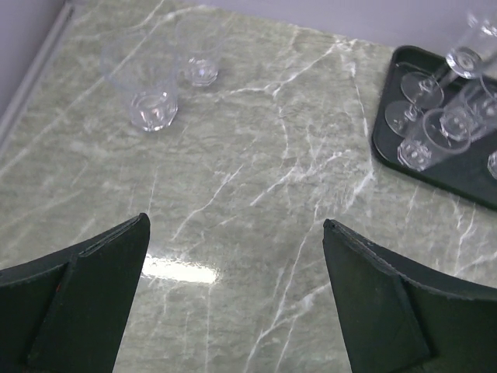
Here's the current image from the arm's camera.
Query: Is the black tray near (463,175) at a distance of less than 0.2 metres from the tips of the gripper fingers? Reply YES or NO.
Result: NO
Query: Is the small tumbler near (138,62) at a distance of less than 0.17 metres from the tips of the gripper fingers? Reply YES or NO.
Result: NO
